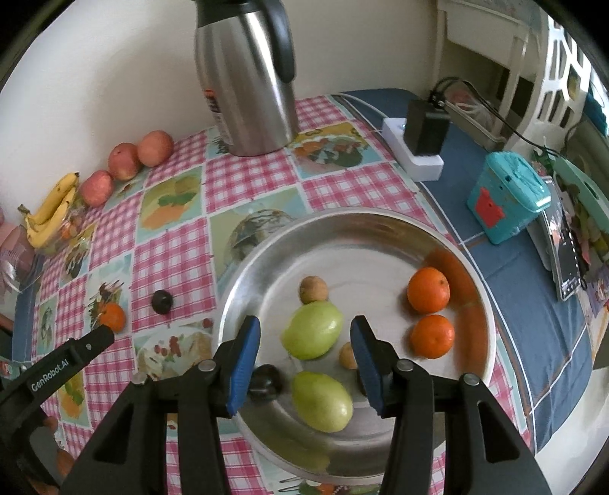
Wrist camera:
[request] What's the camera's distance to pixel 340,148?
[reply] Approx. 30.0cm.
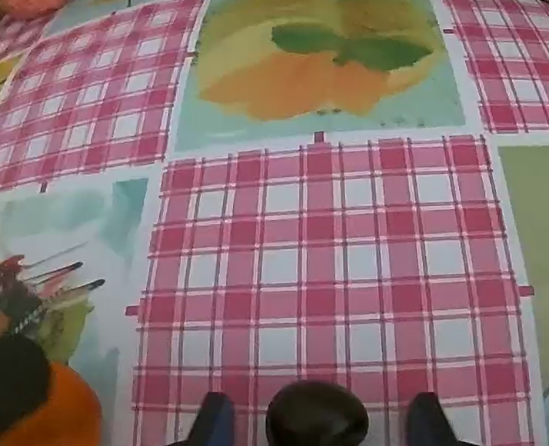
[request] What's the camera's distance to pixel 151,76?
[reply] Approx. 21.6cm.
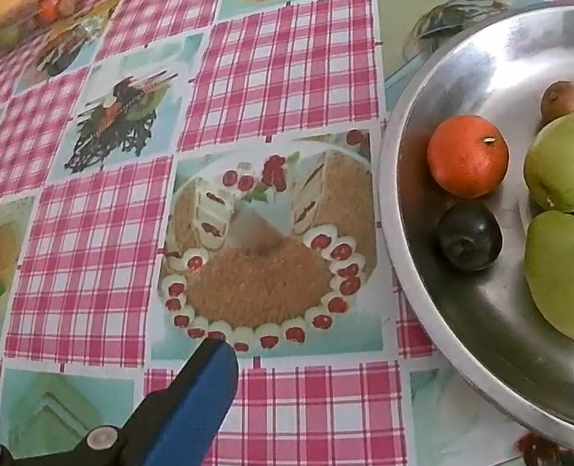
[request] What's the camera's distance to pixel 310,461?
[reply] Approx. 16.6cm.
